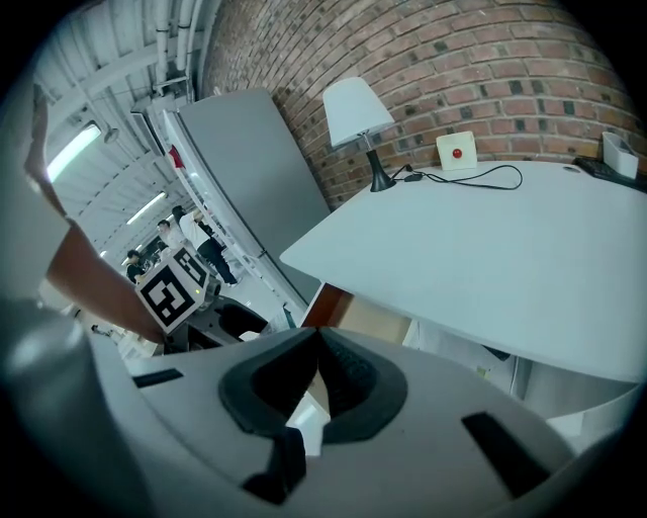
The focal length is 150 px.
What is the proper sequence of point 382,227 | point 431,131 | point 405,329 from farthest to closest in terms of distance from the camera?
point 431,131
point 405,329
point 382,227

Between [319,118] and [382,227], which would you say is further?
[319,118]

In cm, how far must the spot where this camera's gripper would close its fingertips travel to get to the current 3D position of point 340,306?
42.3

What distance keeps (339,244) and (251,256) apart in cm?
57.1

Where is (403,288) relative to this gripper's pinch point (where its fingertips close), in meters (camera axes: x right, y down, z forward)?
(0.103, -0.012, 0.060)

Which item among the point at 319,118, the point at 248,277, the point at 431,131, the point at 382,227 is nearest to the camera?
the point at 382,227

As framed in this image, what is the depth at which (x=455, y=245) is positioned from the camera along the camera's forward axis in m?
0.171

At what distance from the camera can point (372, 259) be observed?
236 mm

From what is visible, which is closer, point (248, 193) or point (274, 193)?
point (248, 193)

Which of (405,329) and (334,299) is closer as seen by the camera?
(405,329)

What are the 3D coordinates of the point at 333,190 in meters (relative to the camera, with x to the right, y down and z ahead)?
(0.066, -0.402, 0.926)

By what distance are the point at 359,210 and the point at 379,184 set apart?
15.5cm

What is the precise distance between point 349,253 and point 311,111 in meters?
0.818

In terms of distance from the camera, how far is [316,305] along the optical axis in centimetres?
46.2

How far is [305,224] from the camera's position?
0.864 metres

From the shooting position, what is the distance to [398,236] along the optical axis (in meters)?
0.249

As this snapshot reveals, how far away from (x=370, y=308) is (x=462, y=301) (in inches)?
13.39

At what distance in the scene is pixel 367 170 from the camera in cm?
68.1

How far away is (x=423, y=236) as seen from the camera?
21.8cm

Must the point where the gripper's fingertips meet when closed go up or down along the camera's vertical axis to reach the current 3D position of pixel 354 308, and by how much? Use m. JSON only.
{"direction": "down", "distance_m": 0.120}

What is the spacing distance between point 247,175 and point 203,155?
0.719 feet

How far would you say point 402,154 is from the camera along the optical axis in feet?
1.698

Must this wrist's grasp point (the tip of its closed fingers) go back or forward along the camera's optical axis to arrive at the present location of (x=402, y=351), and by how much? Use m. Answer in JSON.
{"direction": "back", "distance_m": 0.043}

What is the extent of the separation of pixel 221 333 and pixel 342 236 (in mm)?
289

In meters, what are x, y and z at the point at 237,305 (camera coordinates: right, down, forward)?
(-0.148, 0.088, 0.237)

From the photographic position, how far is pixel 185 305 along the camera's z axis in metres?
0.121

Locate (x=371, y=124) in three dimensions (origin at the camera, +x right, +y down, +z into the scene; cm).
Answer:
(13.1, -34.7, 32.8)
